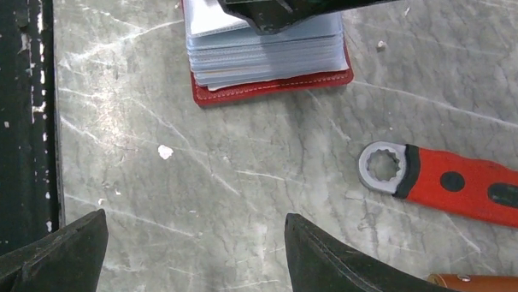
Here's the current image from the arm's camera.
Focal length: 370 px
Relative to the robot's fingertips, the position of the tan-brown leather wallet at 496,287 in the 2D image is lower.
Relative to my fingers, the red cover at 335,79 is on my right.
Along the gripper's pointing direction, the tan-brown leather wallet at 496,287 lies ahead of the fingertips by 7 mm.
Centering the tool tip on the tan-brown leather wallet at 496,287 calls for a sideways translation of 173 mm right.
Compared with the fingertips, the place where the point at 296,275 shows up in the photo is lower.
